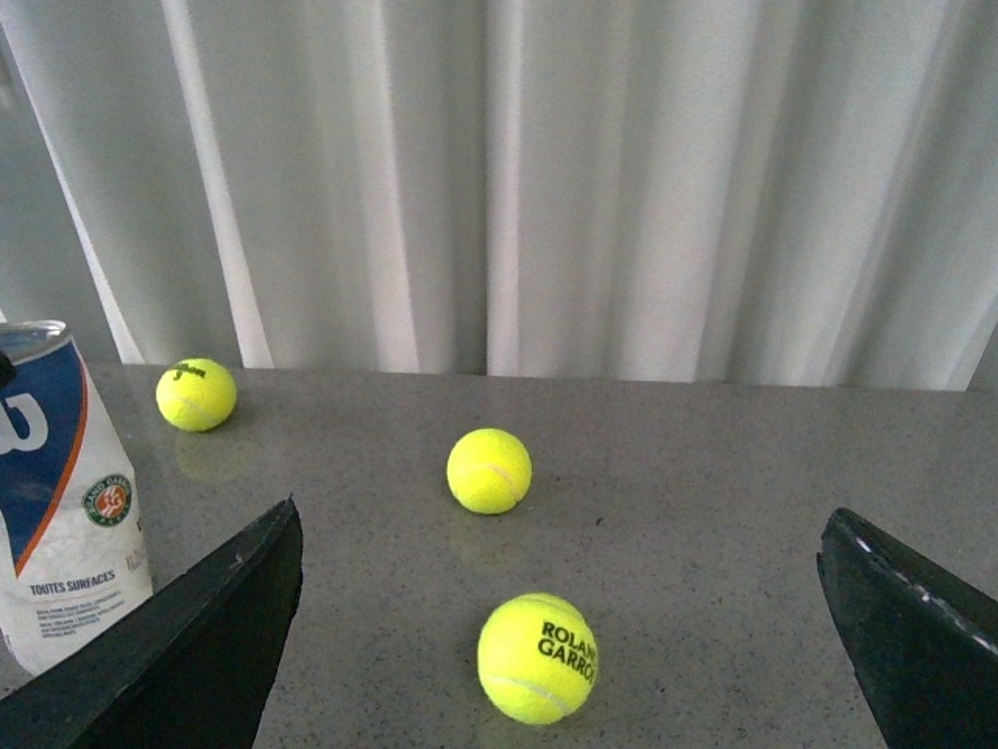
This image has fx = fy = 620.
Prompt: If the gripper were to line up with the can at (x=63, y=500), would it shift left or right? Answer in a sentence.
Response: To center on the can at (x=63, y=500), the arm must translate left.

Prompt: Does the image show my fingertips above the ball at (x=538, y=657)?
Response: Yes.

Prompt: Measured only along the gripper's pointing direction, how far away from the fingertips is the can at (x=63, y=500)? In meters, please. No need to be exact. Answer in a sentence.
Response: In the gripper's forward direction, the gap from the tips to the can at (x=63, y=500) measures 0.16 m.

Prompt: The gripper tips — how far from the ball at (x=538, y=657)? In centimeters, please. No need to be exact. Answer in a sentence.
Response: The ball at (x=538, y=657) sits 26 cm from the gripper's fingertips.

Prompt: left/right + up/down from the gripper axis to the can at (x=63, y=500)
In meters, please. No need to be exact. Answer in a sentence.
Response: The sideways and vertical offset from the gripper's axis to the can at (x=63, y=500) is 0.23 m left and 0.13 m down.

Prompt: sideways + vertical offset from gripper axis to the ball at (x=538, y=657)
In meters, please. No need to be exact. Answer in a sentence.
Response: To line the gripper up with the ball at (x=538, y=657) in its own frame, it should move 0.01 m right and 0.23 m down.

